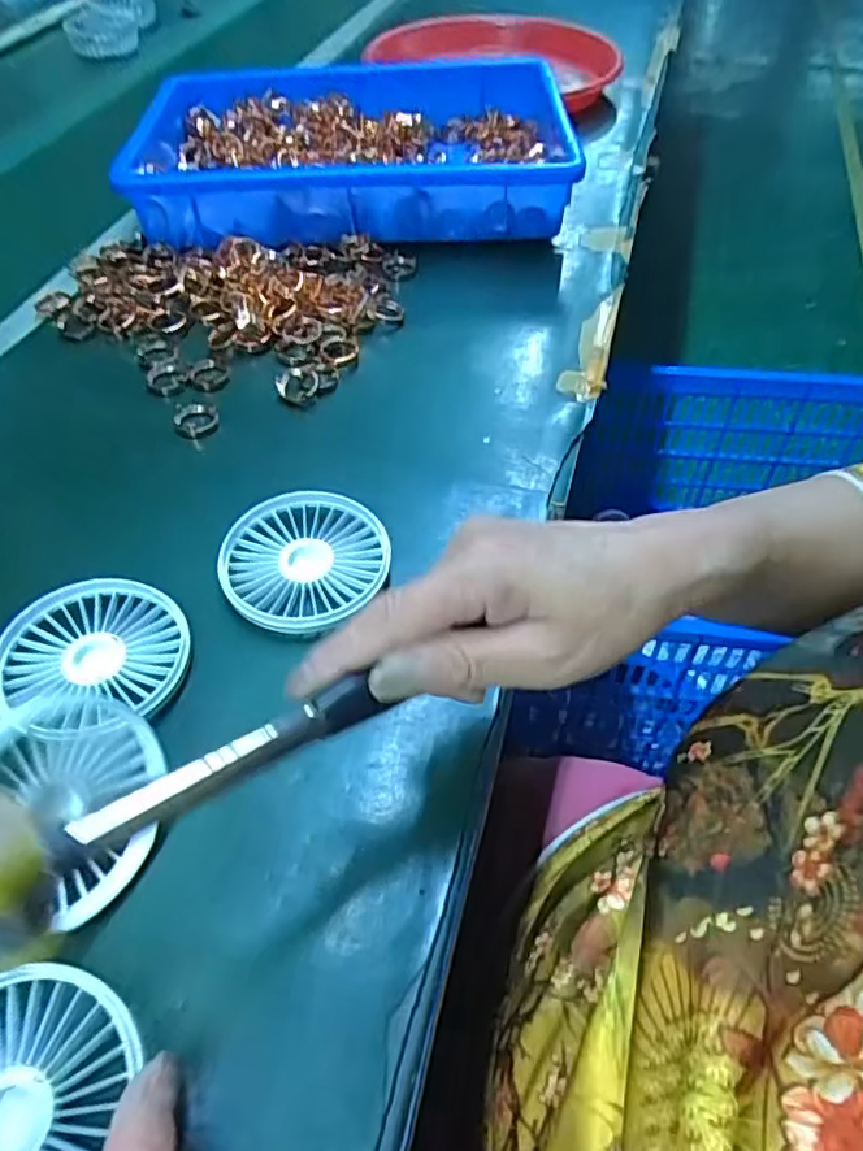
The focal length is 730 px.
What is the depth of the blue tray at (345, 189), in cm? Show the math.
Opposite edges: (109, 175), (584, 154)
True span ≈ 42.0 cm
Apparent span = √((584 − 109)² + (175 − 154)²) = 475 px
Depth = focal length × true span ÷ apparent span = 730 × 42.0 ÷ 475 = 64.5 cm
